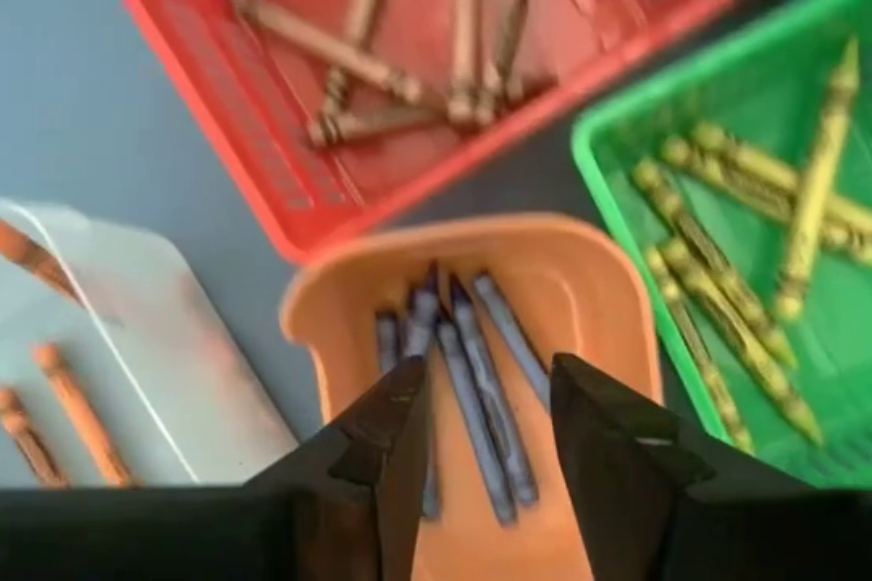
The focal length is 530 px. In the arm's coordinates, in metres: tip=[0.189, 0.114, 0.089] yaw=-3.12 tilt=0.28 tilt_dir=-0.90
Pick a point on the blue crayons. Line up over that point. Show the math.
Blue crayons: at (473, 380)
Going straight down, the gripper lands at: (514, 309)
Error right in the image ≈ -0.015 m
Error up in the image ≈ -0.028 m
Image right, in the arm's axes = (cos(yaw), sin(yaw)) = (cos(-3.12), sin(-3.12)) = (-1.000, -0.022)
Image up, in the arm's axes = (-sin(yaw), cos(yaw)) = (0.022, -1.000)
Move = error right * image right + error up * image up = -0.015 * (-1.000, -0.022) + (-0.028) * (0.022, -1.000) = (0.014, 0.028) m
Goal = tip + move = (0.189, 0.114) + (0.014, 0.028) = (0.203, 0.142) m
Distance to move = sqrt(0.014^2 + 0.028^2) = 0.031 m
Lined up before moving (within 0.02 m)? 0.031 >= 0.02, so no
